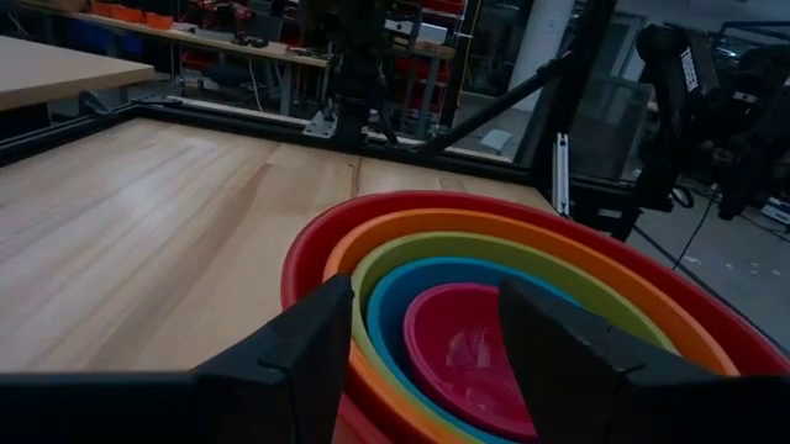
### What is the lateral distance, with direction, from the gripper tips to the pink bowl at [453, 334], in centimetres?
2.4 cm right

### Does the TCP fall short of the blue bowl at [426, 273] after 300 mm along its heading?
No

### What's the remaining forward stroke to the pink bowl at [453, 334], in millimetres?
Approx. 114 mm

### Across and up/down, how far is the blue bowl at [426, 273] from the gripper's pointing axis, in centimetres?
0.7 cm right, 5.8 cm down

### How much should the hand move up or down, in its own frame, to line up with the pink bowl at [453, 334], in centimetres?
9.3 cm down

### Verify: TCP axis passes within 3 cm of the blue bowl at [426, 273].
No

